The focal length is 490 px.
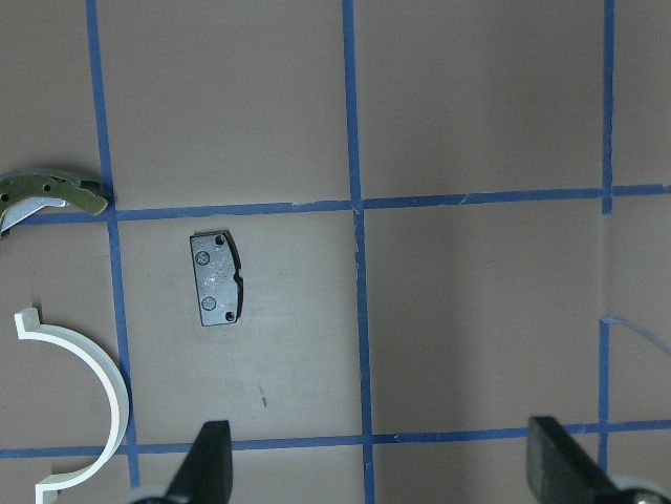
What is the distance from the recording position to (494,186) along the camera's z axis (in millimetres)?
472

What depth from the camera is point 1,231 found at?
1.520 feet

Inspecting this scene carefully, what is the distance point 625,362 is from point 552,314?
0.300 feet

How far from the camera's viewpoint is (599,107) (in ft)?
1.52

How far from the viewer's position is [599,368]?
1.608ft

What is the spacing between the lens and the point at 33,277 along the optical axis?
18.94 inches

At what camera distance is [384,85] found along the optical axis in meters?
0.46

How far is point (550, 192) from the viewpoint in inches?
18.58

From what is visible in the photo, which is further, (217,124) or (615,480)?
(615,480)

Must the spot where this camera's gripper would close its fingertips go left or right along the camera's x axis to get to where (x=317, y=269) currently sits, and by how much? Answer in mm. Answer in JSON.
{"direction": "left", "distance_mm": 33}

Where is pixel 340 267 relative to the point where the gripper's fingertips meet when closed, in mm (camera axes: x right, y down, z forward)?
(-11, -44, 320)

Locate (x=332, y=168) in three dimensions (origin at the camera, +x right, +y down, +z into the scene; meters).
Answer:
(-0.005, -0.083, 0.470)

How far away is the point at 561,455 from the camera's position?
12.3 cm

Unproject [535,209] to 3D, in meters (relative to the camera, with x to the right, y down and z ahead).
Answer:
(0.192, -0.043, 0.474)

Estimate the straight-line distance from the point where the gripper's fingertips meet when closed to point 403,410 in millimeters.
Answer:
354

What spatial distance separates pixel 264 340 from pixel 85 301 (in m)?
0.18

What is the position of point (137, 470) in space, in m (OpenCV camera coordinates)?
(-0.207, 0.224, 0.502)

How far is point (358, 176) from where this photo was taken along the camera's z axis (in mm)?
471

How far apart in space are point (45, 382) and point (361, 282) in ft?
1.10

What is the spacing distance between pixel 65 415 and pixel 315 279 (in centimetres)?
29.2

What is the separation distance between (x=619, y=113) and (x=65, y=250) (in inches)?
21.78

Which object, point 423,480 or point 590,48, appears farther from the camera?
point 423,480

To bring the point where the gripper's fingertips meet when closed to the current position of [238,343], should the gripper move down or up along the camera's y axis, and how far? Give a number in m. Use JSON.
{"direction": "down", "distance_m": 0.033}

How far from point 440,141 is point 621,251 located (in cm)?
20.9

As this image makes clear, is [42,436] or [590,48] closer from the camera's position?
[590,48]
